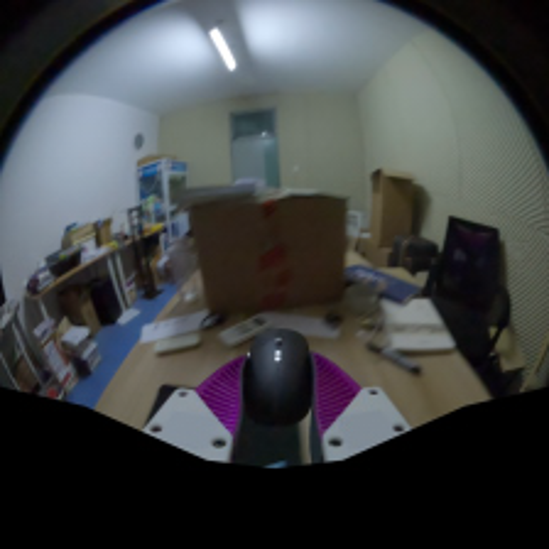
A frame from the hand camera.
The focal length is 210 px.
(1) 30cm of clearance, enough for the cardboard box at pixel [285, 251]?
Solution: No
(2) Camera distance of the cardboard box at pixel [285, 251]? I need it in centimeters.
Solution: 54.0cm
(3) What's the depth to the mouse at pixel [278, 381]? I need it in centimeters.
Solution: 12.2cm
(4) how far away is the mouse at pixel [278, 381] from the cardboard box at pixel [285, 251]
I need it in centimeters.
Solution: 43.7cm
